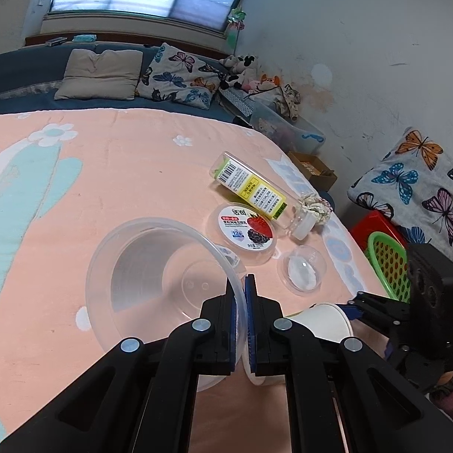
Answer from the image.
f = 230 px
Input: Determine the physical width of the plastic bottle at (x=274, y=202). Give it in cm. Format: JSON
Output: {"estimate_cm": 4}
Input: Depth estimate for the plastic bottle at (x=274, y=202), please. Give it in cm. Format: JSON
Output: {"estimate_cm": 30}
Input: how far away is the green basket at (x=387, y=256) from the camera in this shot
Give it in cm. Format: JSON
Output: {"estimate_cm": 53}
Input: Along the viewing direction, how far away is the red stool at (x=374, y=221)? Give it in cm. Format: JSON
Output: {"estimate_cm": 76}
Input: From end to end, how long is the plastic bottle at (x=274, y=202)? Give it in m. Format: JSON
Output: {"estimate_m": 0.17}
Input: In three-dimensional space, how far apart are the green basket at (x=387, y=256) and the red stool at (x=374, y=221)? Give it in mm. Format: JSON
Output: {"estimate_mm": 269}
